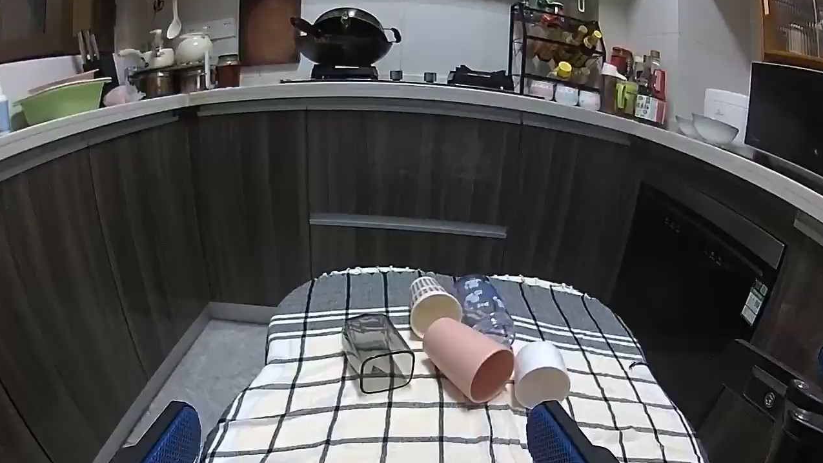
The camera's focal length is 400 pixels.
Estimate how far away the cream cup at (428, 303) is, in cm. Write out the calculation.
Real size ≈ 6.1 cm
Edge pixels: (409, 313), (450, 293)
Size in the image = sqrt((450 - 409)^2 + (313 - 293)^2) = 46 px
Distance = focal length * real size / size in the image = 400 * 6.1 / 46 = 53.0 cm
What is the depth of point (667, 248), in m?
0.795
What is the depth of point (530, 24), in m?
1.081
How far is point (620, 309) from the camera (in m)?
1.048
